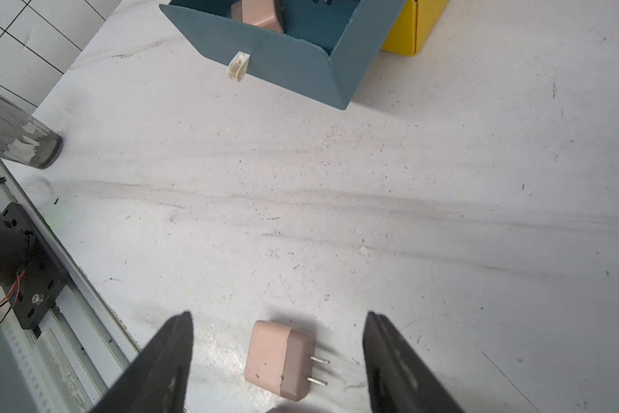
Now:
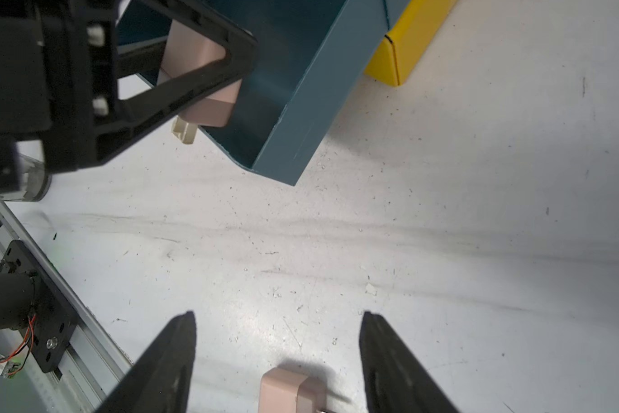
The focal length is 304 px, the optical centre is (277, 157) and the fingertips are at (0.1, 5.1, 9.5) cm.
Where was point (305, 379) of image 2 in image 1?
[296, 328]
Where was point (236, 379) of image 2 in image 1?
[226, 334]
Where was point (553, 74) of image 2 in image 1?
[529, 80]
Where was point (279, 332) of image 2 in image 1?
[273, 289]
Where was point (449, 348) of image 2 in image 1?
[433, 302]
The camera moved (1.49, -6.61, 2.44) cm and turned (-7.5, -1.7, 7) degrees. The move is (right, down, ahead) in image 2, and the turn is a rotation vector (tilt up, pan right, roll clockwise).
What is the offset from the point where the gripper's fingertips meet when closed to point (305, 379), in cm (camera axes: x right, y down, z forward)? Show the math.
In image 1: (296, 328)
Lens distortion: small
Corrected for the turn = (296, 328) rotated by (7.5, 1.7, -7) degrees = (321, 276)
Shift in y = 276 - 379 = -103 px
Pixels from centre = 276 - 157 = 119 px
Depth = (focal length × move down - pixels from centre × move ahead) / shift = (304 × (-6.61) - 119 × 2.44) / (-103) = (-2009.44 - 290.36) / (-103) = -2299.8 / (-103) = 22.3 cm
Right of the camera ≈ 2.1 cm
Down from the camera ≈ 15.1 cm
Offset = (right, down, depth) - fingertips = (2.1, 15.1, 22.3) - (0.1, 5.1, 9.5) = (2.0, 10.0, 12.8) cm
Between the fingers? no
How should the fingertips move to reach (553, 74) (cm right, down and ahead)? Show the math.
In image 1: (529, 80)
Lens distortion: small
Corrected for the turn = (529, 80) rotated by (7.5, 1.7, -7) degrees = (543, 0)
Shift in y = 0 - 74 = -74 px
Pixels from centre = 0 - 157 = -157 px
Depth = (focal length × move down - pixels from centre × move ahead) / shift = (304 × (-6.61) - (-157) × 2.44) / (-74) = (-2009.44 - (-383.08)) / (-74) = -1626.36 / (-74) = 22.0 cm
Right of the camera ≈ 20.0 cm
Down from the camera ≈ -5.6 cm
Offset = (right, down, depth) - fingertips = (20.0, -5.6, 22.0) - (0.1, 5.1, 9.5) = (19.9, -10.7, 12.5) cm
Between the fingers? no
